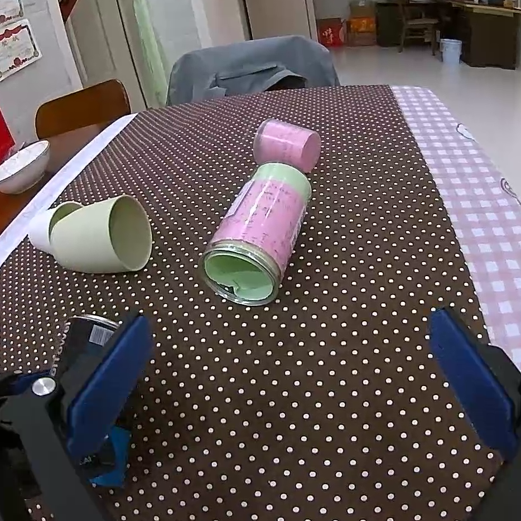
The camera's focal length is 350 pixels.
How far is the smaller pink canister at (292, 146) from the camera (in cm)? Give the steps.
True size ≈ 8.4 cm
Edge pixels: (255, 139), (319, 151)
Size in the image = √((319 − 255)² + (151 − 139)²) = 65 px
Distance from the camera = focal length × true size ÷ size in the image = 350 × 8.4 ÷ 65 = 45.2 cm
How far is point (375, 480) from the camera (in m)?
0.16
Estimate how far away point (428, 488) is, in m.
0.15
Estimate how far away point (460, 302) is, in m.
0.26
